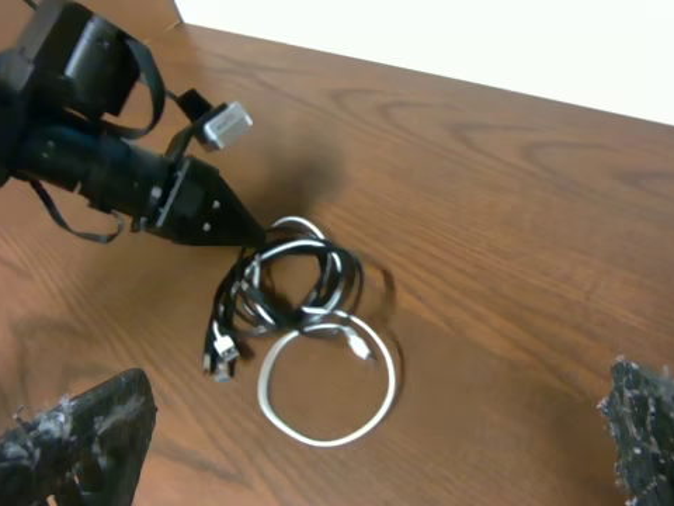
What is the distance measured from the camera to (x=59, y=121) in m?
0.332

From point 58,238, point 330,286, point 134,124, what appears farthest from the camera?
point 134,124

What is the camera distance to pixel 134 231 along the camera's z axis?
1.252ft

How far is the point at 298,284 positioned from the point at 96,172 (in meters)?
0.192

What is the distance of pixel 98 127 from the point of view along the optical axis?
348 millimetres

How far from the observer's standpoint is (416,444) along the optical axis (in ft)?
1.048

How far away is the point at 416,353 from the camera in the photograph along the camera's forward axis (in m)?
0.366

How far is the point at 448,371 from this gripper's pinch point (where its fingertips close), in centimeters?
27.3

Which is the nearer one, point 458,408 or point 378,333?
point 458,408

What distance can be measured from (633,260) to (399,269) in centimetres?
20.3

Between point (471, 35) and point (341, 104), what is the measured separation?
0.190 meters

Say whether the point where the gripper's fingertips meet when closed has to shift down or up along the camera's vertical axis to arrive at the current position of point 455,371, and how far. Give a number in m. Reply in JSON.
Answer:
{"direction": "down", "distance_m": 0.058}

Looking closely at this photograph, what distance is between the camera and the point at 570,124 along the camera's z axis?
19.58 inches

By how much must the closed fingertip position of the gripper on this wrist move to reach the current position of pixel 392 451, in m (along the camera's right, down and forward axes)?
(0.032, 0.106, 0.226)

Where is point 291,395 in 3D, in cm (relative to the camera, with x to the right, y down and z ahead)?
(-3.6, 11.4, 36.9)

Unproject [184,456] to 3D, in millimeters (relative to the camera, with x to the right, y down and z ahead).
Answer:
(-116, 155, 357)

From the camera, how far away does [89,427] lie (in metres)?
0.078

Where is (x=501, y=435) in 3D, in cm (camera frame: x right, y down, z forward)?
(11.5, 12.7, 30.9)

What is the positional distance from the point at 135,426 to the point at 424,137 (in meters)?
0.505

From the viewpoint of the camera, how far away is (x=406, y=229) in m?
0.456

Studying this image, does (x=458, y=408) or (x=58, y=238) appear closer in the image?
(x=458, y=408)

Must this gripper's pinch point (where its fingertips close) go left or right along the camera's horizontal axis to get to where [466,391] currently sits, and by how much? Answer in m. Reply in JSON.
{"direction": "right", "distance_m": 0.090}

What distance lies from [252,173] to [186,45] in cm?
47.6

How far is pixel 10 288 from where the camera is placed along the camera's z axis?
0.537 m

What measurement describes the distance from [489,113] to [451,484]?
423 mm

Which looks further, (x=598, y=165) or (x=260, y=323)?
(x=598, y=165)

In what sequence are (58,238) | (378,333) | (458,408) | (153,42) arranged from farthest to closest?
(153,42) → (58,238) → (378,333) → (458,408)
